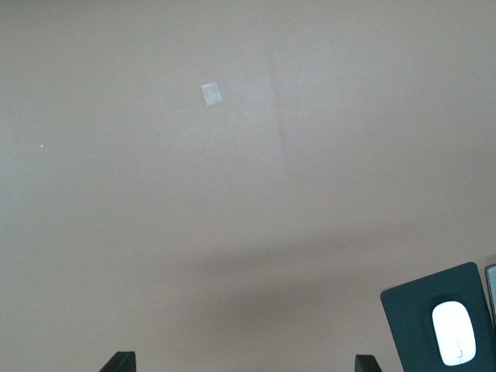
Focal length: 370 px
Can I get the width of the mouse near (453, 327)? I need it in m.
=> 0.059 meters
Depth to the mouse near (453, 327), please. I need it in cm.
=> 59.5 centimeters
